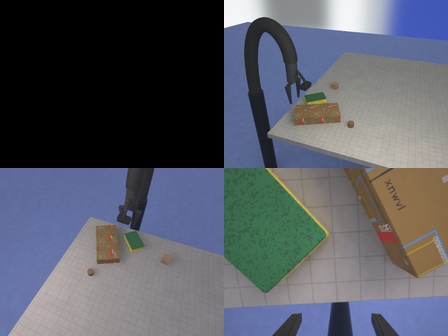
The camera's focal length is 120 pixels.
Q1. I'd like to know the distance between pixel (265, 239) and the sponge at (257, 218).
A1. 17 mm

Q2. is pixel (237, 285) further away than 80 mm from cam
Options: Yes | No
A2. Yes

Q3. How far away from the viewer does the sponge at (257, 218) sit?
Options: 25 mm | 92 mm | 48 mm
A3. 92 mm

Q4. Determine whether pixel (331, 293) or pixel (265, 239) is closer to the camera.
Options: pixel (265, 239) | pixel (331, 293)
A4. pixel (265, 239)

